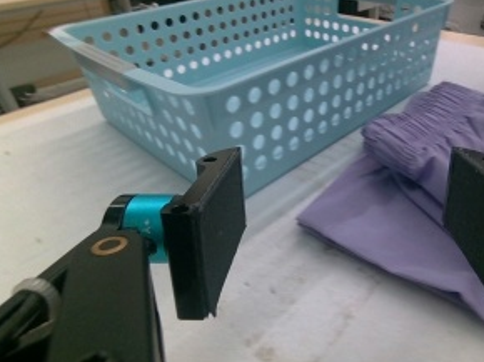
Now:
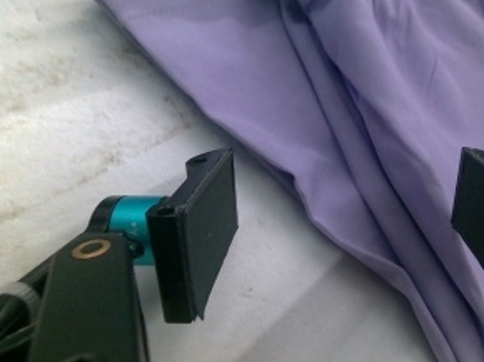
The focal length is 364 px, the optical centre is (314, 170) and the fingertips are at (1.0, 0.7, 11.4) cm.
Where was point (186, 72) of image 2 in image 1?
[366, 249]
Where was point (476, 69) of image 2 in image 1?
out of view
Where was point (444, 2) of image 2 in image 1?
out of view
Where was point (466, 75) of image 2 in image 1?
out of view
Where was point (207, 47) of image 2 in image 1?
[370, 229]
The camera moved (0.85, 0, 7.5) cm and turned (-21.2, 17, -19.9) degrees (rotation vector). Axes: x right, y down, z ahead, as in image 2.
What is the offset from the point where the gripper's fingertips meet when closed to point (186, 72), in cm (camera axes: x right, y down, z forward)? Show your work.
Same point in image 1: (366, 249)
Lens distortion: small
Without the rotation = (366, 249) rotated by (21.2, -17, 19.9) degrees = (252, 108)
Parallax in x = 252 - 186 = 66 px
Pixels from centre = 252 - 314 = -62 px
Depth = (focal length × move right - pixels from centre × move ahead) / parallax = (364 × 0.85 - (-62) × 7.5) / 66 = (309.4 - (-465)) / 66 = 774.4 / 66 = 11.7 cm
Right of the camera = (x - centre x) × depth / focal length = (186 - 314) × 11.7 / 364 = -4.1 cm
Down from the camera = (y - centre y) × depth / focal length = (72 - 170) × 11.7 / 364 = -3.1 cm
Offset = (right, down, depth) - fingertips = (-4.1, -3.1, 11.7) - (1.0, 0.7, 11.4) = (-5.1, -3.8, 0.3) cm
If I closed now, would that point be between the fingertips? no
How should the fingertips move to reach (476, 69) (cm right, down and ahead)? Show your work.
Same point in image 1: out of view, so can't triangulate
Depth by eye ≈ 20.1 cm
Right of the camera ≈ 9.1 cm
Down from the camera ≈ -5.6 cm
Offset = (right, down, depth) - fingertips = (9.1, -5.6, 20.1) - (1.0, 0.7, 11.4) = (8.1, -6.3, 8.7) cm
If I closed now, would that point be between the fingertips? no
